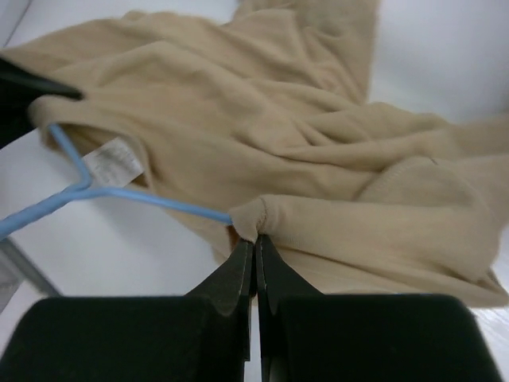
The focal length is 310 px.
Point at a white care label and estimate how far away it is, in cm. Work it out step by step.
Position in the image: (114, 165)
Edges: (102, 145), (126, 184)
Size in pixels = sqrt((126 - 102)**2 + (184 - 145)**2) = 46 px
Real size ~ 3.0 cm
Depth = focal length * real size / size in pixels = 310 * 3.0 / 46 = 20.2 cm
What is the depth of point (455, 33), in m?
0.260
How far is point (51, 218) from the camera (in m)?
0.333
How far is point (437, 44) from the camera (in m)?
0.262
